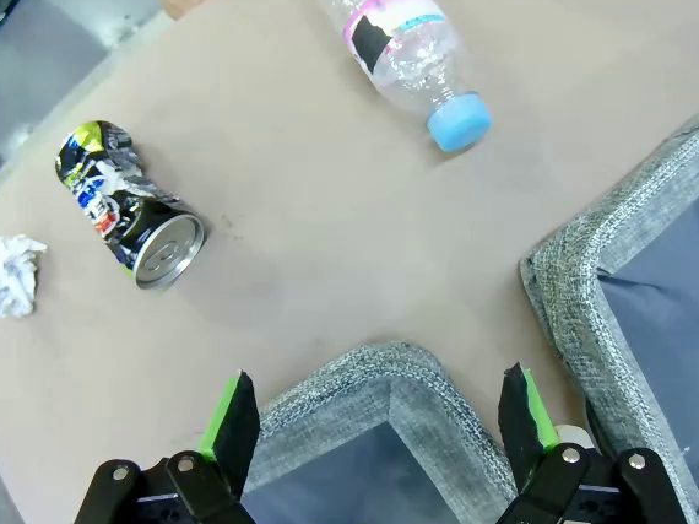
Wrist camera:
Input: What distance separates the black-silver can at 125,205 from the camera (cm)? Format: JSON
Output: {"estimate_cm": 22}
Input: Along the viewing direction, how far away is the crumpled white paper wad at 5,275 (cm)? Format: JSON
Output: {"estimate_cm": 26}
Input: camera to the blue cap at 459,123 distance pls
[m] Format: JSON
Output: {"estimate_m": 0.21}
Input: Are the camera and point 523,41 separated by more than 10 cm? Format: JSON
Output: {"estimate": true}
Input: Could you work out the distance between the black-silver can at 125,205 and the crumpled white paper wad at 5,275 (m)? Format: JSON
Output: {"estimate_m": 0.14}
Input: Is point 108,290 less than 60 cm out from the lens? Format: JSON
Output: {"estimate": true}
